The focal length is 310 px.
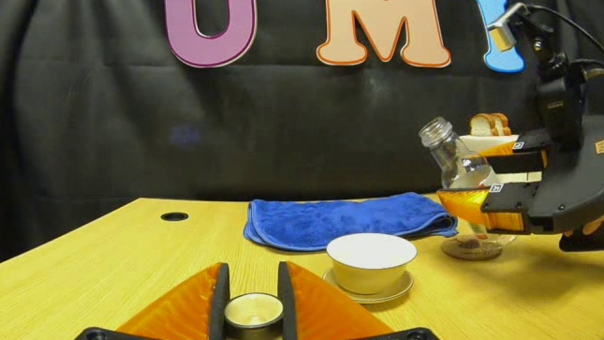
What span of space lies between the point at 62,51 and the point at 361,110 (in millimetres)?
685

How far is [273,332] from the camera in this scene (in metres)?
0.101

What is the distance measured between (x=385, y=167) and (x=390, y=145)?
0.059m

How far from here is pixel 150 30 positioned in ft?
1.840

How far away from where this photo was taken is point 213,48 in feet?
1.854

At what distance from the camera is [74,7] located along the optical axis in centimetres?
43.8

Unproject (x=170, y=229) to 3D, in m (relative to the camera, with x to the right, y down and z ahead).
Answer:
(-0.212, 0.116, 0.461)

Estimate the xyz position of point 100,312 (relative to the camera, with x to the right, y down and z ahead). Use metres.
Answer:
(-0.162, 0.147, 0.188)

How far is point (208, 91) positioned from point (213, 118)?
69mm

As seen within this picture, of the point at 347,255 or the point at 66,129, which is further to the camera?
the point at 66,129

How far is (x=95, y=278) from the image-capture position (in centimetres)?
24.3

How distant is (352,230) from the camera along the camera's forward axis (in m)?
0.426

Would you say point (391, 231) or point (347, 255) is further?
point (391, 231)

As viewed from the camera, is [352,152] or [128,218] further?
[352,152]

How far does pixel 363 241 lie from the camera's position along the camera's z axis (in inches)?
11.95

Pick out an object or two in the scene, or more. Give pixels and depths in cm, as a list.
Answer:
- coaster (474,247): 34.7 cm

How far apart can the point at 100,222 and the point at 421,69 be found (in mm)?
753

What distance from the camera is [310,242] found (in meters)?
0.403
